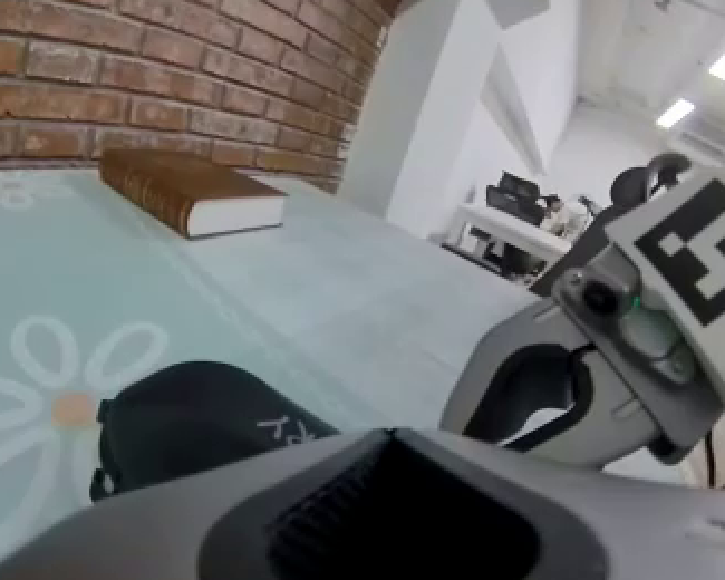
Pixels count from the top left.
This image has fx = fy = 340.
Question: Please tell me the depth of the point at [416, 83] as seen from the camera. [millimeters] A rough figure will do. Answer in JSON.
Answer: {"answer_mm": 837}

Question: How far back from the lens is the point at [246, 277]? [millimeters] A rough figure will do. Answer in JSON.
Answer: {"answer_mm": 306}

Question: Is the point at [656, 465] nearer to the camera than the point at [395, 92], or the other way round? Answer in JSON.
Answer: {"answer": "point at [656, 465]"}

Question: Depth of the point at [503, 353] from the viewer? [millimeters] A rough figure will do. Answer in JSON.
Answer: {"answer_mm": 168}

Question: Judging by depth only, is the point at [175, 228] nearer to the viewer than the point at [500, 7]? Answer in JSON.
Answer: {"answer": true}

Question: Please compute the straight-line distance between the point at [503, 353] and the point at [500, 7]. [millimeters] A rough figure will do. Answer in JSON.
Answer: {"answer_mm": 1255}

